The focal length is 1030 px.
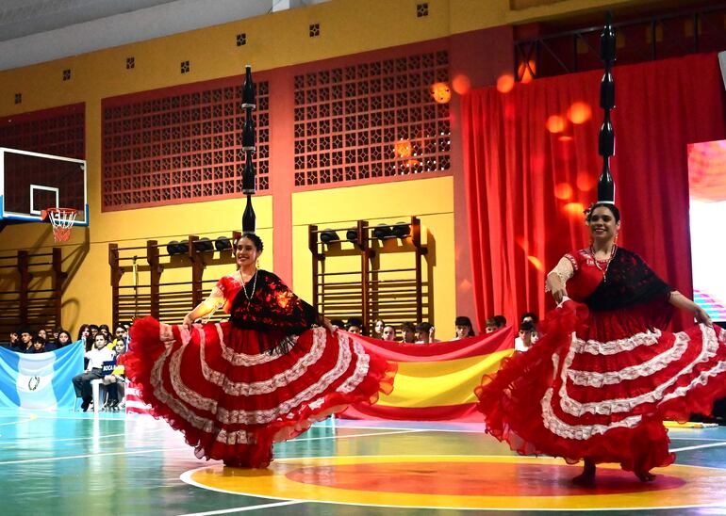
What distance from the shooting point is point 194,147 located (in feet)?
49.7

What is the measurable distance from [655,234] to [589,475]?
623cm

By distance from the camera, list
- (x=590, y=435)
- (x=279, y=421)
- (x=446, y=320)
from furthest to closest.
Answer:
(x=446, y=320) → (x=279, y=421) → (x=590, y=435)

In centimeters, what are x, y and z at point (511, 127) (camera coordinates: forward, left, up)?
(1183, -170, 150)

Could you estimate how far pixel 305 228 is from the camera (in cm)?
1394

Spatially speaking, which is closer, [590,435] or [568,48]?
[590,435]

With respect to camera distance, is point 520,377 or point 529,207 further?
point 529,207

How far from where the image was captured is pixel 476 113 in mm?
12125

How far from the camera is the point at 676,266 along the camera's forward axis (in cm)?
1063

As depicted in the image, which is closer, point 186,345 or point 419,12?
point 186,345

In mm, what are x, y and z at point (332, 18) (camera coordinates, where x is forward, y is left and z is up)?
(13812, 410, 3211)

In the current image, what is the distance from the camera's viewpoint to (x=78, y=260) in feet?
53.6

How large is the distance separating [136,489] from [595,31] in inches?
342

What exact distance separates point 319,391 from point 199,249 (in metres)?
9.25

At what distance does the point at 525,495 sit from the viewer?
4.55 meters

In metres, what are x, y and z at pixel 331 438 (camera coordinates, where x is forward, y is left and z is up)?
(8.28, 0.25, -1.45)

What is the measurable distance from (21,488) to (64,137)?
40.9ft

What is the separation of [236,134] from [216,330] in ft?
29.9

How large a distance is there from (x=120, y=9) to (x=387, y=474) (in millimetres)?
12575

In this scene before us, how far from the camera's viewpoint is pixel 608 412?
4.68 m

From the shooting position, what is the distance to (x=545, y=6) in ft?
39.0

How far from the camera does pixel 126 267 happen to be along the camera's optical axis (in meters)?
15.7

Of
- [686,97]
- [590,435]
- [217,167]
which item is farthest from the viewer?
[217,167]
